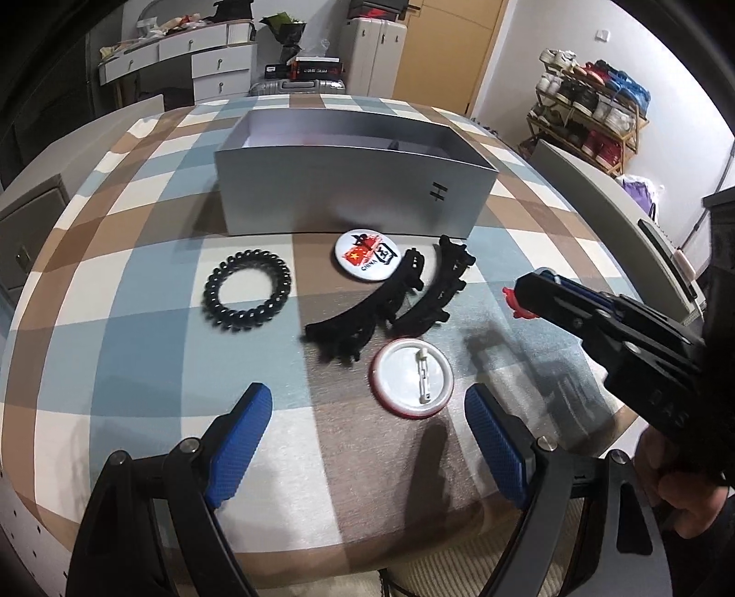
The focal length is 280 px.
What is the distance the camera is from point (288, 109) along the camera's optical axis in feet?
0.590

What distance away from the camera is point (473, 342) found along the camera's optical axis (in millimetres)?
155

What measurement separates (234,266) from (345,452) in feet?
0.391

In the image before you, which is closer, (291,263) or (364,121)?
(291,263)

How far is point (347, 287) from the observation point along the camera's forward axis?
0.163 meters

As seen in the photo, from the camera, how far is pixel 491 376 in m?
0.144

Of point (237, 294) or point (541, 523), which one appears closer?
point (541, 523)

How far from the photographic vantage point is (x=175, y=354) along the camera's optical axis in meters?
0.120

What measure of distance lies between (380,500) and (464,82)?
8.600 ft

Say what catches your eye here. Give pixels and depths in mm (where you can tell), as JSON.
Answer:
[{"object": "grey cabinet", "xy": [28, 225]}, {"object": "black spiral hair tie", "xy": [248, 295]}, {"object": "open grey box", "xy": [349, 193], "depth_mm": 164}, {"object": "China-flag badge", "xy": [366, 255], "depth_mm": 171}, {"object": "shoe rack", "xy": [593, 115]}, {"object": "white upturned badge", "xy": [412, 378], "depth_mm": 133}]

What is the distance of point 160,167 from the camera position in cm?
22.3

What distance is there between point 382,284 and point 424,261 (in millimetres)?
47

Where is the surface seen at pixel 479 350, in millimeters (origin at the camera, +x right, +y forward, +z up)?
(64, 152, -21)

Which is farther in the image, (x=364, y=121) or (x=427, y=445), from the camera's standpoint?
(x=364, y=121)

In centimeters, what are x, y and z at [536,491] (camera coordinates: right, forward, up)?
(4.2, 5.1, -4.4)

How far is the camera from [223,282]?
150mm

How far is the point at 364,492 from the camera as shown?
0.102m

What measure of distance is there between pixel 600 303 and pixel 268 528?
186mm
